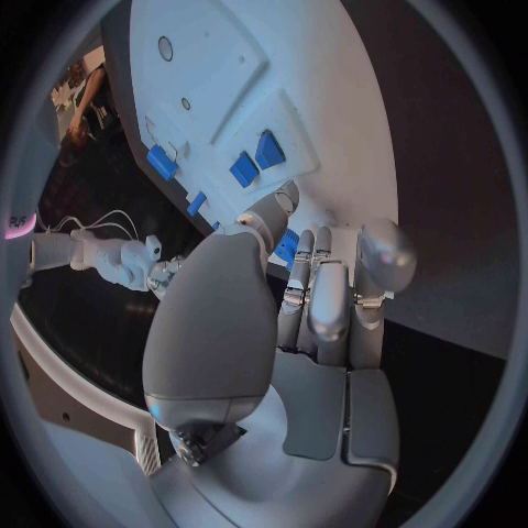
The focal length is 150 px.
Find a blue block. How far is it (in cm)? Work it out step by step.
Pixel: (268, 154)
Opposite edges: (260, 138), (274, 165)
Apparent span = √((274 − 260)² + (165 − 138)²) = 30 px
True span ≈ 2.0 cm
Depth = focal length × true span / apparent span = 150 × 2.0 / 30 = 10.0 cm
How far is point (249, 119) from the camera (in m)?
0.093
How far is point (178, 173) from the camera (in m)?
0.268
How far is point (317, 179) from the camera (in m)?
0.113
